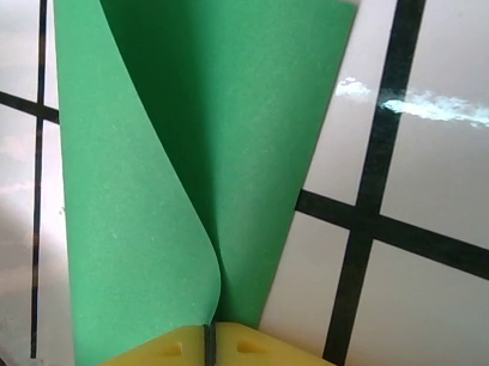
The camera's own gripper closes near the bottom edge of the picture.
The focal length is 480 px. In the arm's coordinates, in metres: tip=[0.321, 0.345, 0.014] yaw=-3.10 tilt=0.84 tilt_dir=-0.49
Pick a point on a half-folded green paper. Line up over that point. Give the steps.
Half-folded green paper: at (177, 148)
Going straight down, the gripper lands at: (224, 345)
Gap right in the picture ≈ -0.004 m
Gap up in the picture ≈ 0.040 m
Picture right, in the arm's axes = (cos(yaw), sin(yaw)) = (cos(-3.10), sin(-3.10)) = (-0.999, -0.042)
Picture up, in the arm's axes = (-sin(yaw), cos(yaw)) = (0.042, -0.999)
Move = gap right × picture right + gap up × picture up = -0.004 × (-0.999, -0.042) + 0.040 × (0.042, -0.999) = (0.006, -0.040) m
Goal = tip + move = (0.321, 0.345) + (0.006, -0.040) = (0.327, 0.305) m
Distance to move = √(0.006² + (-0.040)²) = 0.040 m
Already lined up (within 0.02 m)? 0.040 ≥ 0.02, so no
